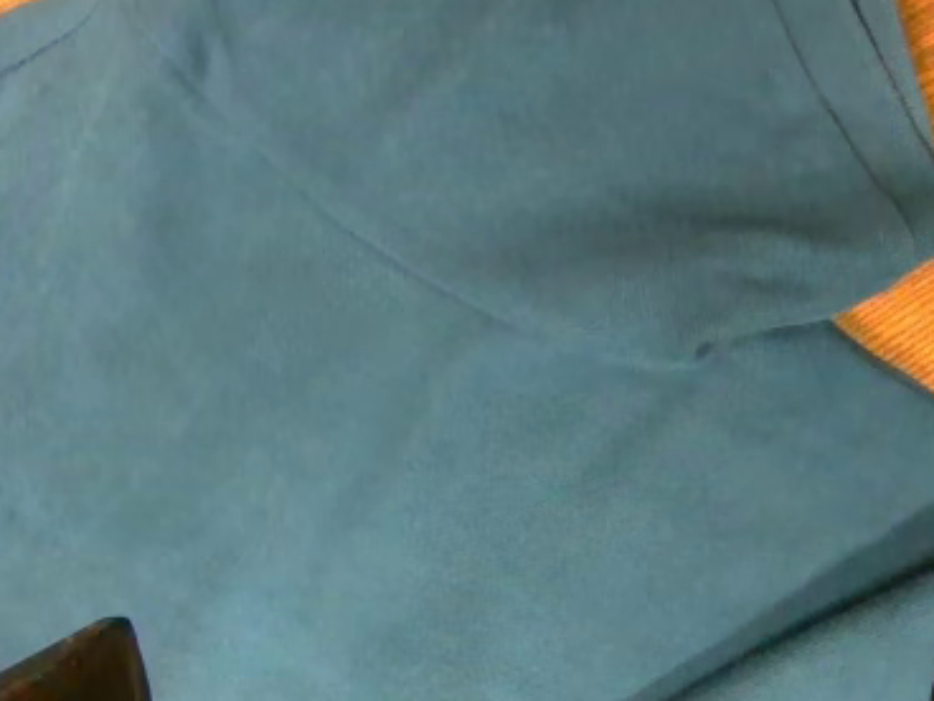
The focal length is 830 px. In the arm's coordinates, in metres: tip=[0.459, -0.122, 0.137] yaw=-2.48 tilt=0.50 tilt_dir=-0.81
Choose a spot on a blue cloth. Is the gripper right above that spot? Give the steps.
Blue cloth: at (308, 273)
Spot straight below the gripper: (587, 515)
Gap right in the picture ≈ -0.084 m
Gap up in the picture ≈ 0.071 m
Picture right, in the arm's axes = (cos(yaw), sin(yaw)) = (cos(-2.48), sin(-2.48)) = (-0.789, -0.614)
Picture up, in the arm's axes = (-sin(yaw), cos(yaw)) = (0.614, -0.789)
Move = gap right · picture right + gap up · picture up = -0.084 · (-0.789, -0.614) + 0.071 · (0.614, -0.789) = (0.110, -0.004) m
Goal = tip + move = (0.459, -0.122) + (0.110, -0.004) = (0.569, -0.126) m
Distance to move = √(0.110² + (-0.004)²) = 0.110 m
Lined up (within 0.02 m)? 0.110 ≥ 0.02, so no
